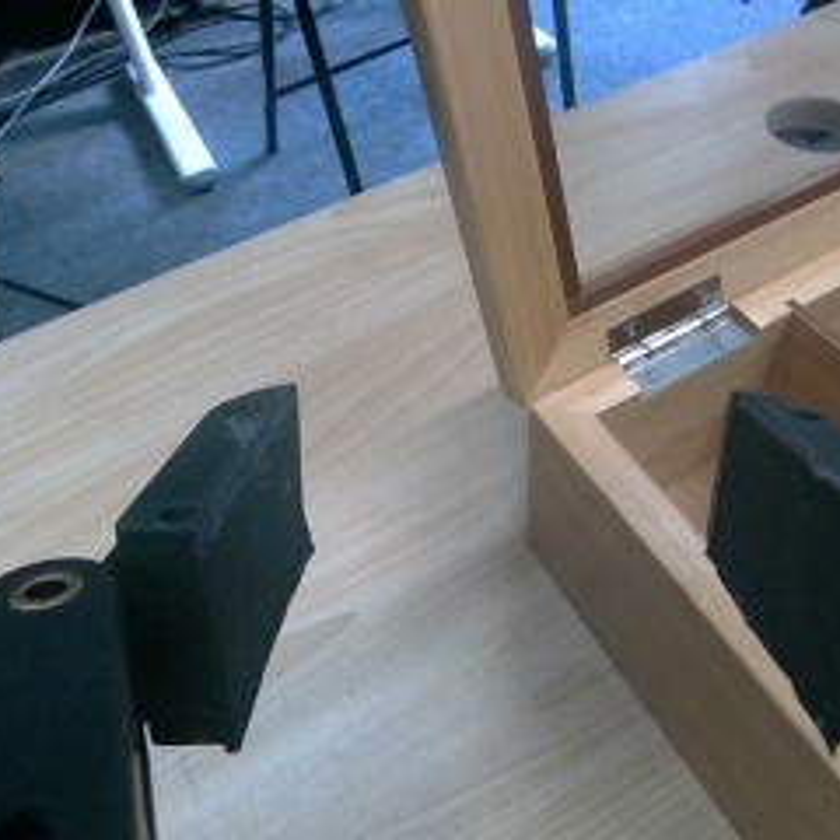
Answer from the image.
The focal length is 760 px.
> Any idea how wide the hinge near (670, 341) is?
Approximately 2.1 centimeters.
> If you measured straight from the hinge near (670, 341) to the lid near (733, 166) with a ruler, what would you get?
About 5.8 centimeters apart.
